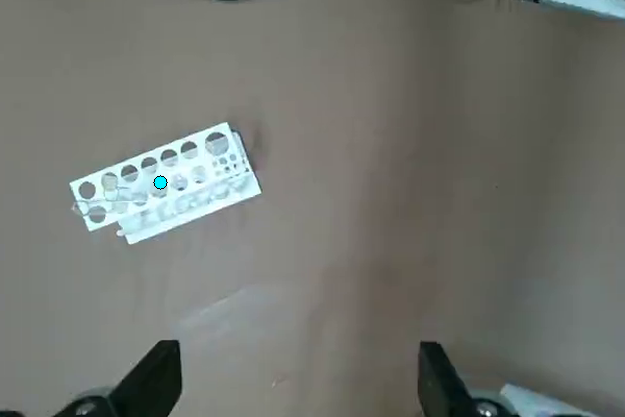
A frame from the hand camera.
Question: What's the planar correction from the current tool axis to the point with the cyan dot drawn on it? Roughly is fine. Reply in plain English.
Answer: The sideways and vertical offset from the gripper's axis to the point with the cyan dot drawn on it is 21 cm to the left and 5 cm up.

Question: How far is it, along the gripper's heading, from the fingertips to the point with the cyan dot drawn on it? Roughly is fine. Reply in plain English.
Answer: Along where the gripper points, the separation between its tips and the point with the cyan dot drawn on it is 37 cm.

